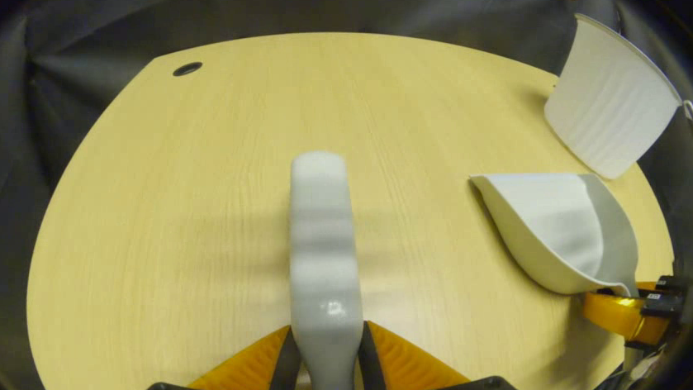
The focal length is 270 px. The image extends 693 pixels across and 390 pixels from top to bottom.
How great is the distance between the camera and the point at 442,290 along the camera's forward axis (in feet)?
0.62

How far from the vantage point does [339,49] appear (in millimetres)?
433

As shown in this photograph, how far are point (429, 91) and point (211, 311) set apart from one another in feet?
1.36

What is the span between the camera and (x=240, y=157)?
25.3 centimetres

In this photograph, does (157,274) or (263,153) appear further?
(263,153)

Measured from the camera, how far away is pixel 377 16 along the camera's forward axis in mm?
472

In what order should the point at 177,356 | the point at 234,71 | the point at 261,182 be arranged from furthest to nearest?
the point at 234,71, the point at 261,182, the point at 177,356

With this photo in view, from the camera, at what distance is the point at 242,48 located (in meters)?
0.44

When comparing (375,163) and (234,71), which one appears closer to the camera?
(375,163)

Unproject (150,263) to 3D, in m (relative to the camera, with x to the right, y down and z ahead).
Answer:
(-0.172, 0.067, 0.176)

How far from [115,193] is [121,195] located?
15mm

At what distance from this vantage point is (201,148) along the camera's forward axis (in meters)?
0.26

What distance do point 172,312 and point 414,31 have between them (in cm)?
73.3

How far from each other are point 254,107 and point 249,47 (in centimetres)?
27.4

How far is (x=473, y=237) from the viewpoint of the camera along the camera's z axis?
22.0 centimetres

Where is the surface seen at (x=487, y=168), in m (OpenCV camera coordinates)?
(0.166, -0.037, 0.275)

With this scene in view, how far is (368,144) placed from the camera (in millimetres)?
277

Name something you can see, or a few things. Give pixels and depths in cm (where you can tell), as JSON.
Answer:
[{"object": "small broom", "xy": [325, 239]}, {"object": "wooden desktop", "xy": [168, 197], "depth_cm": 21.8}, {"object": "bin", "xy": [610, 102]}]
